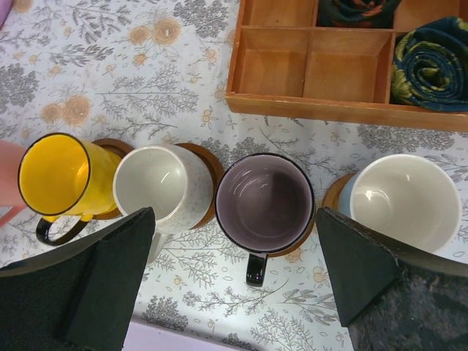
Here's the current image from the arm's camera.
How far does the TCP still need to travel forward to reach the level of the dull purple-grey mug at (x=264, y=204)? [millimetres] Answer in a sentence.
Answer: Along where the gripper points, the separation between its tips and the dull purple-grey mug at (x=264, y=204) is 111 mm.
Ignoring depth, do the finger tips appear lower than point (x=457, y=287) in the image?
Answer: No.
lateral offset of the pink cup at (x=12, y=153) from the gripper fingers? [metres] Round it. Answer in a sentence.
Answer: The arm's lateral step to align the jaws with the pink cup at (x=12, y=153) is 0.28 m to the left.
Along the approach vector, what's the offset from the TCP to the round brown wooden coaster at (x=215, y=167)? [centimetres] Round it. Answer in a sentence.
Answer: Along the gripper's pointing direction, the round brown wooden coaster at (x=215, y=167) lies ahead of the fingertips by 15 cm.
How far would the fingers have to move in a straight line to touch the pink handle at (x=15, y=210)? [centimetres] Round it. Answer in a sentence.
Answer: The separation between the fingertips and the pink handle at (x=15, y=210) measures 38 cm.
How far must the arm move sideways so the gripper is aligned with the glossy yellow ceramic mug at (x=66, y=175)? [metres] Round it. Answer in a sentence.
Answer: The TCP must translate sideways to align with the glossy yellow ceramic mug at (x=66, y=175), by 0.21 m to the left.
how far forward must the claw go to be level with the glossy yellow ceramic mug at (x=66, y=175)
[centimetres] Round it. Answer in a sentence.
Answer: The glossy yellow ceramic mug at (x=66, y=175) lies ahead of the gripper tips, along the gripper axis, by 15 cm.
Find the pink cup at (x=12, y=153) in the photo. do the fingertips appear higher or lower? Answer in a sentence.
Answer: In the photo, the fingertips appear lower than the pink cup at (x=12, y=153).
